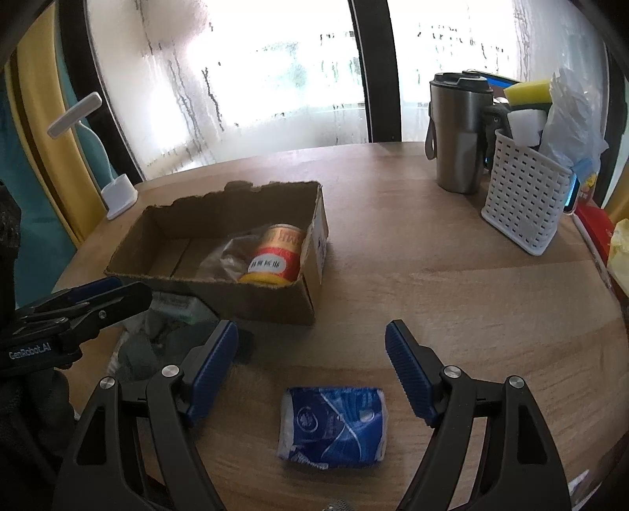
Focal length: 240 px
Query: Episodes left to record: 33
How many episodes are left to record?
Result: There are 33 episodes left to record.
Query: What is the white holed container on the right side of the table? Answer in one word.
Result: Basket
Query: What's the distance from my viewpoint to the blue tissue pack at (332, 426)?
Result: The blue tissue pack at (332, 426) sits 13 centimetres from the camera.
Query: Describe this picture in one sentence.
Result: Black gripper jaws with blue pads reach over a wooden table that holds a blue packet, an open box with a can in it, a metal tumbler and a white basket, with fogged windows behind.
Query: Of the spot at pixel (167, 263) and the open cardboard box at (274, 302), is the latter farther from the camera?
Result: no
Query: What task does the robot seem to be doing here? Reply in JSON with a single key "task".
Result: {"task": "packing items from the table into a box"}
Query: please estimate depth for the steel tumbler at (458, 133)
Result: From where the picture was taken, the steel tumbler at (458, 133) is about 23 centimetres away.
